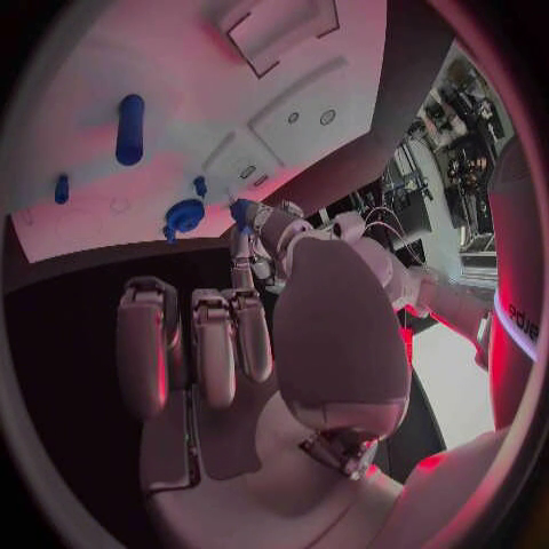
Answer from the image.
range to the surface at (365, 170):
388 mm
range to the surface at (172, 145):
107 mm
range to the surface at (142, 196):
135 mm
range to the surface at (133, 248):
215 mm
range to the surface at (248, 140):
148 mm
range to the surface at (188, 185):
172 mm
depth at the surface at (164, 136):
93 mm
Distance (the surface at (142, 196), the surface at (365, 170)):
549 mm
